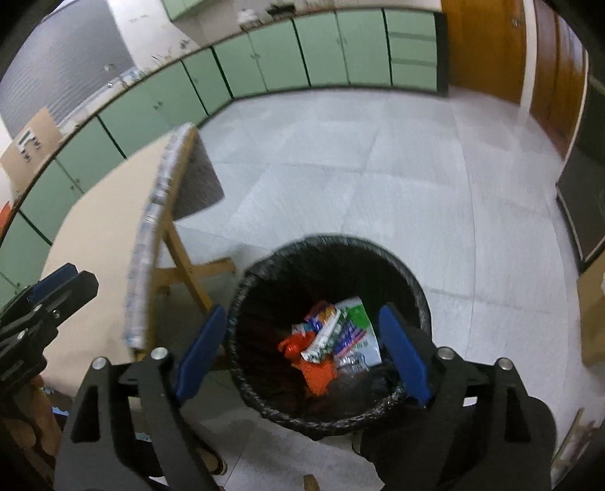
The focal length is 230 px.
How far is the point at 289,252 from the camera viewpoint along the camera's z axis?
42.8cm

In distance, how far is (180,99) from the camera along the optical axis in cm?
154.4

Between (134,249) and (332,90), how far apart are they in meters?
2.050

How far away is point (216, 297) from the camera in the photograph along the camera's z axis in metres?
0.764

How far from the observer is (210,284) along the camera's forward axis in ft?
2.638

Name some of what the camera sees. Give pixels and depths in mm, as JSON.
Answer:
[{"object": "tiled floor", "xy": [359, 170], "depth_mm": 974}, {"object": "trash", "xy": [329, 342], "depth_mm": 468}, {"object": "bin", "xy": [416, 289], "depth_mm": 333}]

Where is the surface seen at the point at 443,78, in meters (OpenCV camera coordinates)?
(1.061, -1.285, 1.168)

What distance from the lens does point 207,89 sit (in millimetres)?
1756

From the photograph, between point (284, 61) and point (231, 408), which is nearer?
point (231, 408)

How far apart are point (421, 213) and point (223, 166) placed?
110.2 cm

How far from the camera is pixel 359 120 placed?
1.255 meters

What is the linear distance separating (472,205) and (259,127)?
1.419 metres

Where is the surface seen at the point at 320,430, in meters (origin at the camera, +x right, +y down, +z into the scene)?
(0.023, 0.253, 0.245)

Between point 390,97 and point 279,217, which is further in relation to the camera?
point 390,97

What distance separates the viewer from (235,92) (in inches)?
79.43

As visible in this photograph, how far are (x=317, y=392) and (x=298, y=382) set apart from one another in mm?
45

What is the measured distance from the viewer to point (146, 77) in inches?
45.26

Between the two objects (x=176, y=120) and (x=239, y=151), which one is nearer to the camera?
(x=239, y=151)
